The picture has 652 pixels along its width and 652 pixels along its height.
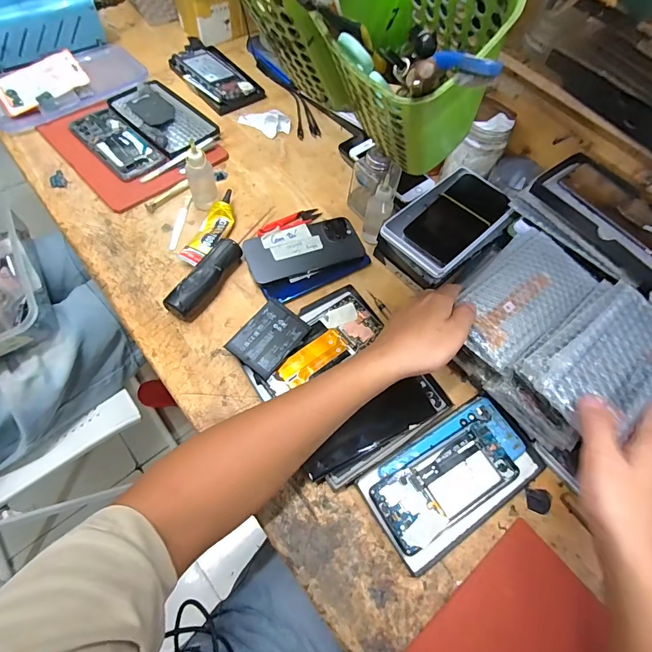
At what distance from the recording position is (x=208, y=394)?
45.7cm

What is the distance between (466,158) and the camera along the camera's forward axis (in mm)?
572

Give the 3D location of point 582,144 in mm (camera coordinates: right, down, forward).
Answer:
(323, -230, 510)

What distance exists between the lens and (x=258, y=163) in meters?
0.645

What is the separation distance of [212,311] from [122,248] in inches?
6.24

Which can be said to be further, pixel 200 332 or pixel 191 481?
pixel 200 332

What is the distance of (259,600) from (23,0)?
3.074ft

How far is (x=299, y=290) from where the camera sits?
1.765 ft

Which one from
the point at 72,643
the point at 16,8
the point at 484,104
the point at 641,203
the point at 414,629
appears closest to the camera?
the point at 72,643

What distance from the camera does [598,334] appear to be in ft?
1.315

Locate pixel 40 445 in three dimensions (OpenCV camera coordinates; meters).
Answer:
(-0.473, 0.199, 0.669)

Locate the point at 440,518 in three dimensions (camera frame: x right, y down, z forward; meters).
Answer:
(0.114, 0.191, 0.402)

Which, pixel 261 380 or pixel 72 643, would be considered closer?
pixel 72 643

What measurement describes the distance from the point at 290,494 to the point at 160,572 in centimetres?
15.3

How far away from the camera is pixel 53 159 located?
0.603 m

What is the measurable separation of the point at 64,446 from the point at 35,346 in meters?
0.192

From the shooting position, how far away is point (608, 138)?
19.13 inches

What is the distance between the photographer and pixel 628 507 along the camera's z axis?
30.5 centimetres

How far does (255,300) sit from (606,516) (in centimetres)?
41.6

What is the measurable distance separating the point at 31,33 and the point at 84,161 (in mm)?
267

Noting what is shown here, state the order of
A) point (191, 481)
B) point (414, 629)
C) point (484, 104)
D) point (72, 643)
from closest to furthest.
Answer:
1. point (72, 643)
2. point (191, 481)
3. point (414, 629)
4. point (484, 104)

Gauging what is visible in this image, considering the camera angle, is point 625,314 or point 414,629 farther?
point 625,314

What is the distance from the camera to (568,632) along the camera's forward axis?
361 mm
